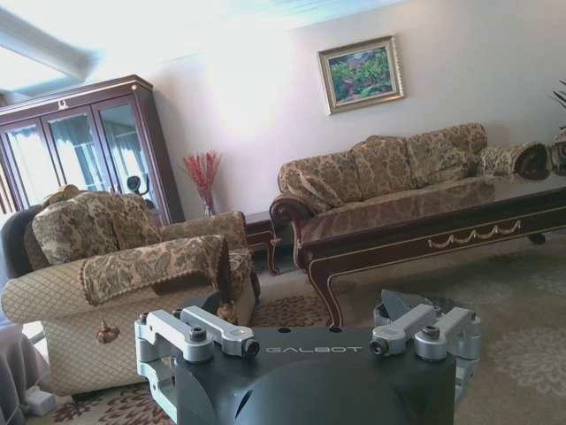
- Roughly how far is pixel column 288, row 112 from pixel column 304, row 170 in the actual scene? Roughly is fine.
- About 71 centimeters apart.
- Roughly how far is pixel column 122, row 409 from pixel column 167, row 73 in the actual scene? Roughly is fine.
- About 323 centimeters apart.
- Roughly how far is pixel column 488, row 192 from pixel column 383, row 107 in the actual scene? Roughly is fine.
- About 197 centimeters apart.
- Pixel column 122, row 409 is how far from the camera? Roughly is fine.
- It's about 152 centimeters away.
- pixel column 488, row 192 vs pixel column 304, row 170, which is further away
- That would be pixel column 304, row 170.
